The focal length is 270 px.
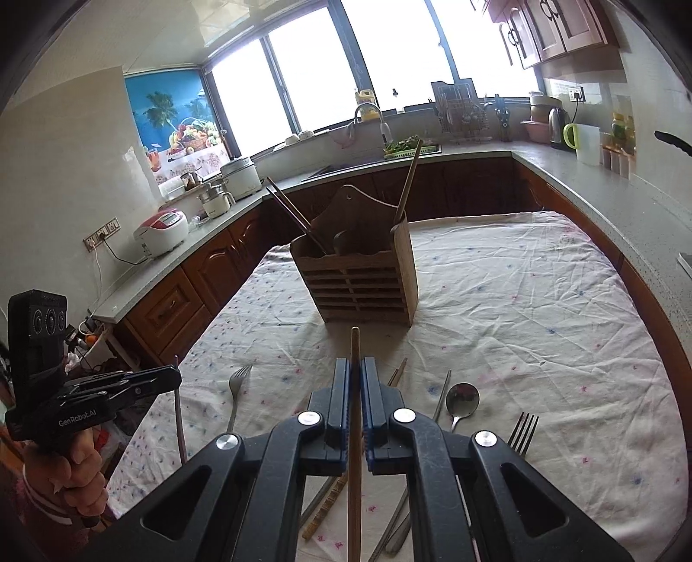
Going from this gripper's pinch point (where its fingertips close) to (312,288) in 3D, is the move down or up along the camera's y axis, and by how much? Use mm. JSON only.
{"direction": "up", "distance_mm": 48}

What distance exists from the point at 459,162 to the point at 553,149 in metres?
0.542

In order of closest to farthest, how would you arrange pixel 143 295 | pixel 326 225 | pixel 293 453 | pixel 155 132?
1. pixel 293 453
2. pixel 326 225
3. pixel 143 295
4. pixel 155 132

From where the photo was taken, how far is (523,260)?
0.392 m

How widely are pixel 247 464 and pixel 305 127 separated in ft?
7.650

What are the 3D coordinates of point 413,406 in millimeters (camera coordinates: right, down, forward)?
(65, 116, 260)

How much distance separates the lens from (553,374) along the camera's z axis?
22.2 cm

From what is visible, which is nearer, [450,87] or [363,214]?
[363,214]

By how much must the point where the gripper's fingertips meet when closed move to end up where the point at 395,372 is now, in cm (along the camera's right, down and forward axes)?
(5.1, 5.2, 17.1)

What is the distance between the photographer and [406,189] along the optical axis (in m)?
0.296

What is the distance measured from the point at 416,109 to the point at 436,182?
76.3cm

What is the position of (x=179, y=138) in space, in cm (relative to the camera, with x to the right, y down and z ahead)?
(-136.9, -125.5, 151.2)

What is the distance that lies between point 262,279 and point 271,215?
1112 millimetres

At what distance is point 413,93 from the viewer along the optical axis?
4.699 feet

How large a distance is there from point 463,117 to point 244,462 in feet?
5.577

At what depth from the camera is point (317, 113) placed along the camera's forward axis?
69.08 inches

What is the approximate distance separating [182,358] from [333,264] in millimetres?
1053

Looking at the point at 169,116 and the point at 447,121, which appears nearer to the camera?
the point at 447,121

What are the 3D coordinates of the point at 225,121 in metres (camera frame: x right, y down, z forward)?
(-1.169, -1.631, 1.877)

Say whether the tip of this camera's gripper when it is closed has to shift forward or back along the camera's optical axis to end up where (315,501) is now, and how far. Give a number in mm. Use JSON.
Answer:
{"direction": "forward", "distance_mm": 68}

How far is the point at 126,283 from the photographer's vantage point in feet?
3.362

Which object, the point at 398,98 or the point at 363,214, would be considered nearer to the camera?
the point at 363,214

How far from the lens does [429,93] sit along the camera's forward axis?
140.0 centimetres

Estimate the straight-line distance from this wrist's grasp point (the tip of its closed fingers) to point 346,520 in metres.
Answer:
0.171

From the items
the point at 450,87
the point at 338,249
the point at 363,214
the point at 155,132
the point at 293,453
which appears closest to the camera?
the point at 293,453

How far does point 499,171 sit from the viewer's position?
3.340 ft

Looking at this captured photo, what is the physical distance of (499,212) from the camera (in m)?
1.147
